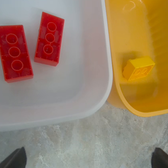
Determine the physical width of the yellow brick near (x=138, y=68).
Around 3.9 centimetres
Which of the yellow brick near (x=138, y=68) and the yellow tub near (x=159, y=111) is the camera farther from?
The yellow brick
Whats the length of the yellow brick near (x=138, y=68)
Around 5.9 centimetres
